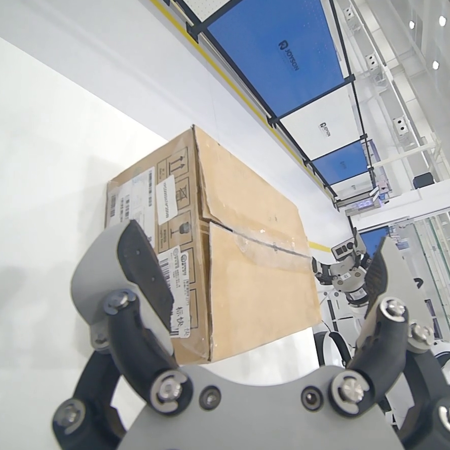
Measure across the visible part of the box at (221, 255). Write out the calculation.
True size: about 25.5 cm
Endpoints: (164, 145), (267, 342)
Apparent size = sqrt((267 - 164)^2 + (342 - 145)^2) = 222 px
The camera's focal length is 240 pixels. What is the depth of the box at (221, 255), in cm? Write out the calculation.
Depth = focal length * true size / apparent size = 240 * 25.5 / 222 = 27.6 cm
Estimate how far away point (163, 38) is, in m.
1.614
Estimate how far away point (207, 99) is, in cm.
192.8
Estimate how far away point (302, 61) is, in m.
2.413
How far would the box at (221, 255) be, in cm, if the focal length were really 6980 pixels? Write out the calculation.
Depth = focal length * true size / apparent size = 6980 * 25.5 / 222 = 801.8 cm
